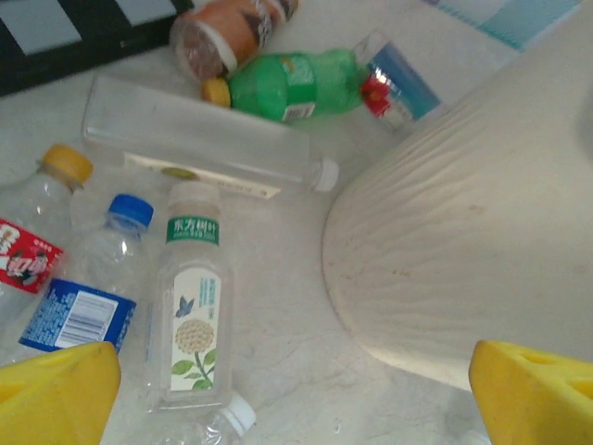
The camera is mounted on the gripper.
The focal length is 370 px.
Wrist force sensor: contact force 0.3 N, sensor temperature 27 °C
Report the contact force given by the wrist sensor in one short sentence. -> The contact force is 0.3 N.
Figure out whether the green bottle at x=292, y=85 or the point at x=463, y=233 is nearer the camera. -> The point at x=463, y=233
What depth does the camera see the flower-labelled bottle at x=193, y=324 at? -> 23.6 centimeters
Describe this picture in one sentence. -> Several plastic bottles lie on a pale surface beside a large cream-coloured rippled object, with two yellow gripper fingers at the bottom edges.
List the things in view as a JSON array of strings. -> ["clear bottle with a flower label", "clear bottle with a blue cap", "clear bottle with a yellow cap and red label", "frosted bottle with a white cap", "green bottle", "bottle with an orange-brown label", "bottle with a red cap and blue label", "large cream rippled object", "black and grey patterned object", "yellow gripper fingers"]
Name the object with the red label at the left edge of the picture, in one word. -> Bottle
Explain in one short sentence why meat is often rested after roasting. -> Resting helps the meat keep its juices when it is cut.
